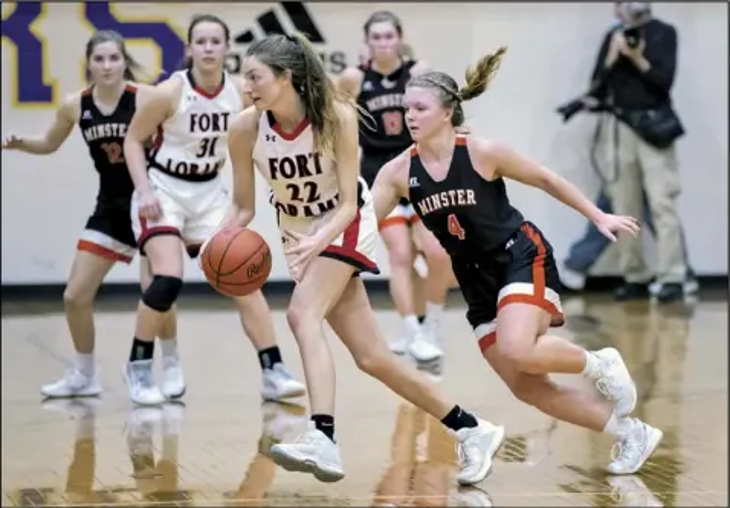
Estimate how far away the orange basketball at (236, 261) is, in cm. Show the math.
Endpoints: (200, 261), (272, 261)
True span ≈ 28.0 cm
Apparent span = 272 - 200 = 72 px
Focal length ≈ 2840 px
Depth = focal length · true span / apparent span = 2840 · 28.0 / 72 = 1104.4 cm
